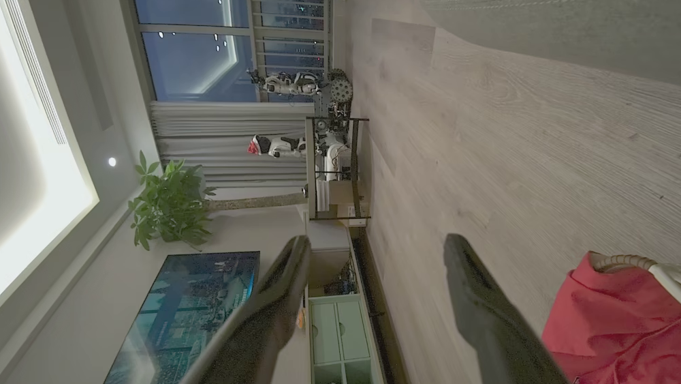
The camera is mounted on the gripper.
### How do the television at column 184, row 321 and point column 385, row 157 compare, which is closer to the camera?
Point column 385, row 157.

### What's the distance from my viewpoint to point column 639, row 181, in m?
0.439 meters.

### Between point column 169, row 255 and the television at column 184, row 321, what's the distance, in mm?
784 millimeters.

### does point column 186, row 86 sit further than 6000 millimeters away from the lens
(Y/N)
N.

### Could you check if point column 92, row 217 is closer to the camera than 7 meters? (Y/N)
Y.

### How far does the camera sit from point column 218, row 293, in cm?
252.5 centimeters.

